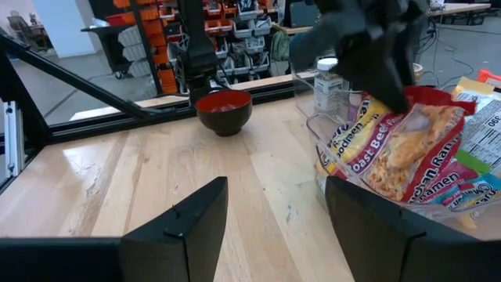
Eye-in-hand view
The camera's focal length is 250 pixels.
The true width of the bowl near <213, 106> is 4.0in.
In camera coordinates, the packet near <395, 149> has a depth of 8.2in.
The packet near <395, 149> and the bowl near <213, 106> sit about 15.6in from each other.
